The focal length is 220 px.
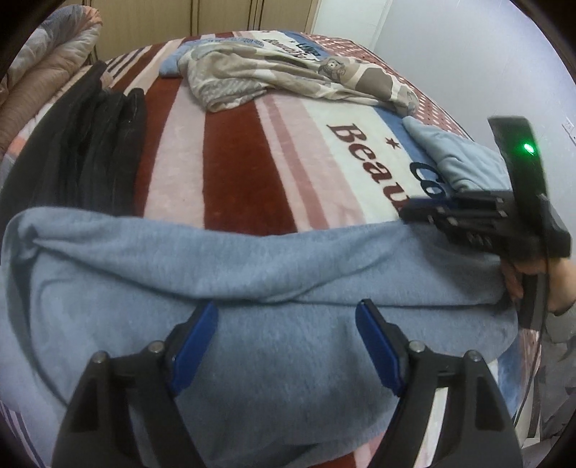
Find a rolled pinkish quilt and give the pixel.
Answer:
(42,72)

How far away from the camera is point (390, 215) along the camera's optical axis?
0.697 ft

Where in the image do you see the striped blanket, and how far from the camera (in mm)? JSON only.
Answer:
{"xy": [233, 161], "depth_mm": 214}

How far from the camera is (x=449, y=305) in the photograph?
15.2 centimetres

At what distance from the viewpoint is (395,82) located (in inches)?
12.23

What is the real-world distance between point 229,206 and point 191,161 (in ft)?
0.26

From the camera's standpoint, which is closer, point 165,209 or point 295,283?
point 295,283

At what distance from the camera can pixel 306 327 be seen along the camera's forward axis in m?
0.13

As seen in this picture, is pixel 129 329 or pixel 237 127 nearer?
pixel 129 329

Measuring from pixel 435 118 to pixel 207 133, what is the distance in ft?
1.73

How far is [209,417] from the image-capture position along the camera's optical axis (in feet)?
0.30

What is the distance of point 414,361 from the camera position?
0.06 m

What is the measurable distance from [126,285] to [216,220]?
9.0 cm

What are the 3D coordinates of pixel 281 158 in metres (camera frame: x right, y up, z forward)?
(-0.006, 0.090, 0.225)

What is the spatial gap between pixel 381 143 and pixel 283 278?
0.848ft

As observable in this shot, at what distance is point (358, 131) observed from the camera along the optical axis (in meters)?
0.28

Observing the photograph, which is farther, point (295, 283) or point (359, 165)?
point (359, 165)

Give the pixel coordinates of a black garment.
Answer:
(98, 143)

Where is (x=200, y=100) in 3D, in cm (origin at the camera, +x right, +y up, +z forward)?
(-12.5, 20.7, 25.3)

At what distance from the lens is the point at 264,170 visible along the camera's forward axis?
0.699ft
